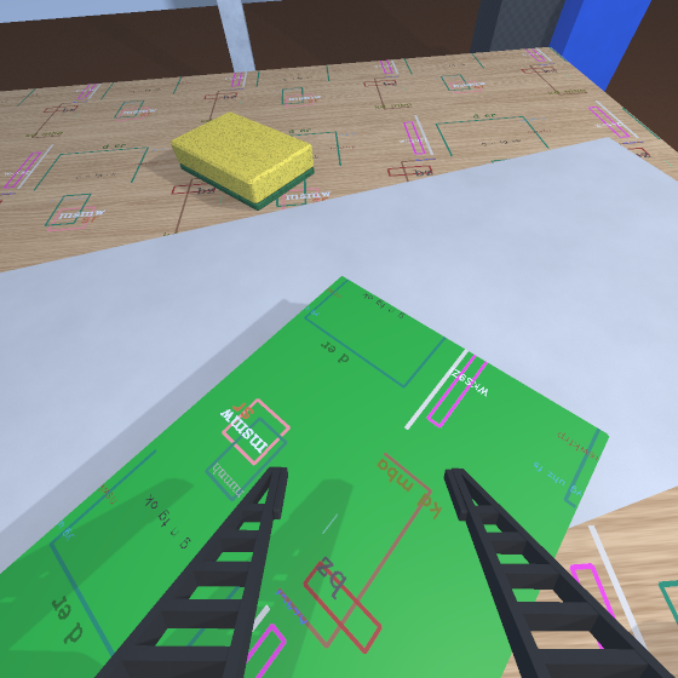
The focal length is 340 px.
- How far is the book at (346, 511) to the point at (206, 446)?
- 67 millimeters
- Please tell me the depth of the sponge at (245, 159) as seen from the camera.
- 289 millimeters
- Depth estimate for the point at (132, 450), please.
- 179 millimeters
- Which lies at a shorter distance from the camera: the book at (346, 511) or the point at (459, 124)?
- the book at (346, 511)
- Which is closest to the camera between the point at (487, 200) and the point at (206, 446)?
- the point at (206, 446)
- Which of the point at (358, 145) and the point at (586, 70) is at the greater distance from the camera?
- the point at (586, 70)
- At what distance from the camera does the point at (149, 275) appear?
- 252 millimeters
